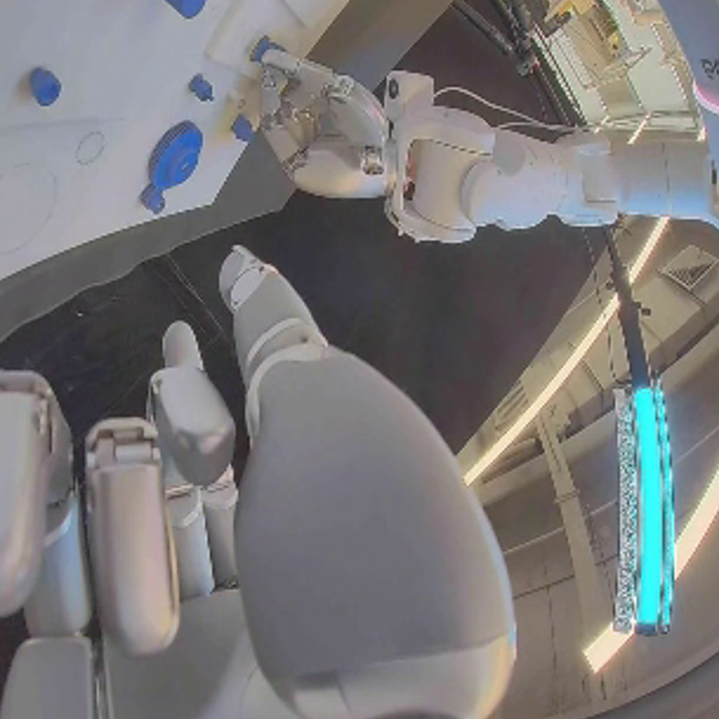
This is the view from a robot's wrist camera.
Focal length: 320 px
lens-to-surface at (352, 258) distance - 1.06 m
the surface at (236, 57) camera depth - 0.22 m
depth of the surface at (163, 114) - 0.20 m
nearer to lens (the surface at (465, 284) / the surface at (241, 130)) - the surface at (241, 130)
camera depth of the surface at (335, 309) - 1.10 m
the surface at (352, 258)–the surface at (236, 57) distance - 0.85 m
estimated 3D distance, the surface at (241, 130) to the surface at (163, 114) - 0.12 m
